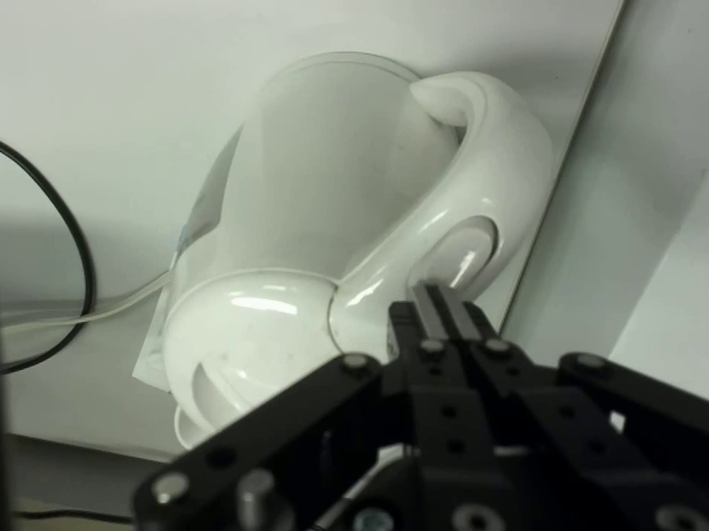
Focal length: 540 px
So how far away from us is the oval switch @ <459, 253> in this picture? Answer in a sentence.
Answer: The depth is 16 centimeters.
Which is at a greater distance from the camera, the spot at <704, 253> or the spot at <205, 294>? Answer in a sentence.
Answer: The spot at <704, 253> sits farther back.
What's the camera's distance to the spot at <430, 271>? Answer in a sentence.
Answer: It's roughly 17 centimeters from the lens.
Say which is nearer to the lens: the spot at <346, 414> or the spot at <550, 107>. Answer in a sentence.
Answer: The spot at <346, 414> is closer to the camera.
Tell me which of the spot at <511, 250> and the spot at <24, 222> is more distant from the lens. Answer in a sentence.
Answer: The spot at <24, 222> lies farther out.
